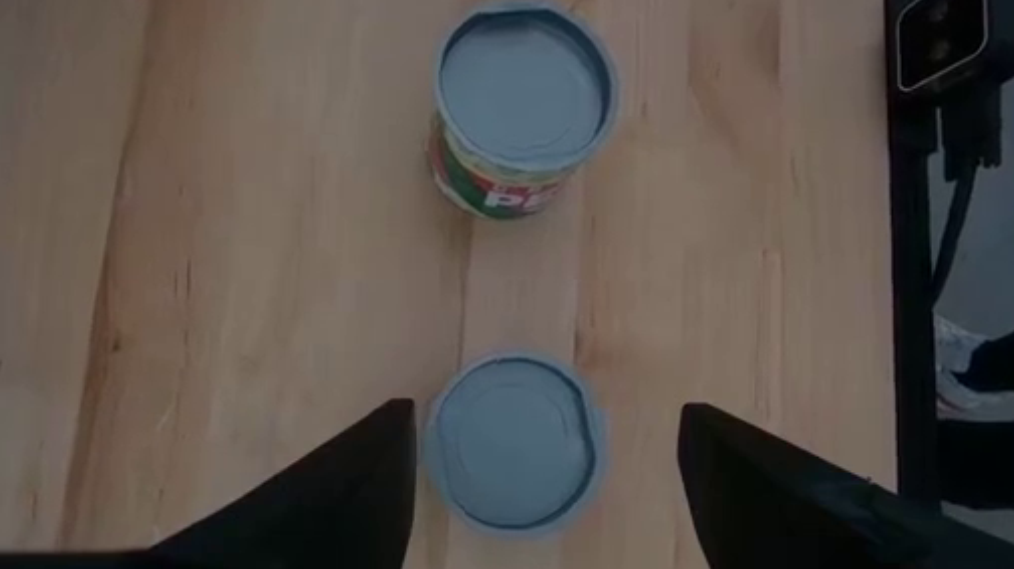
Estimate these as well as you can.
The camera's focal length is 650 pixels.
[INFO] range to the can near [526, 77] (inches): 9.0
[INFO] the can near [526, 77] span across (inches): 3.1
